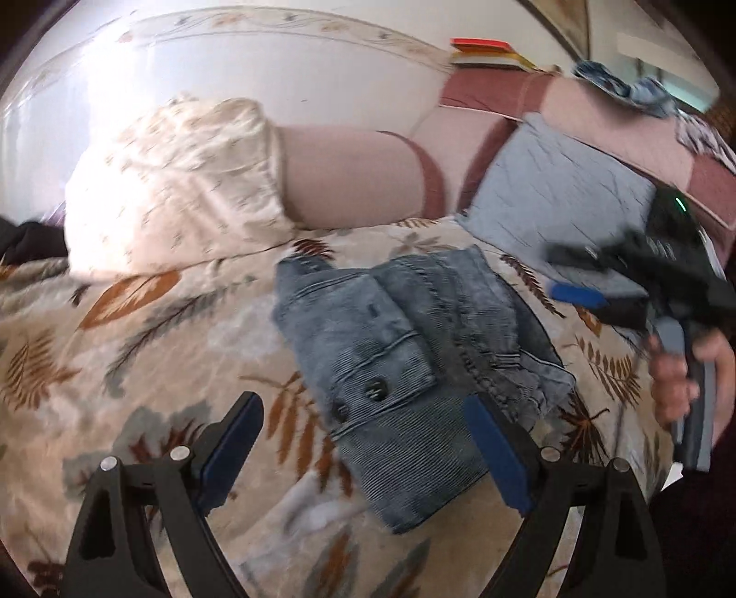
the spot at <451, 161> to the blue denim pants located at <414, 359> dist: 70.9 cm.
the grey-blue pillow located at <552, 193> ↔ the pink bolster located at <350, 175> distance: 43.7 cm.
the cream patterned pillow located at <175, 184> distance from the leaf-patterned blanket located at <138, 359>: 23.7 cm.
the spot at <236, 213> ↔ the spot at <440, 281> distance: 28.6 cm.
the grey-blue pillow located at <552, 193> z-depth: 46.7 cm.
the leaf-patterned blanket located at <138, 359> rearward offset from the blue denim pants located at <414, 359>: 4.4 cm.
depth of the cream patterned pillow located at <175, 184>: 28.8 cm.
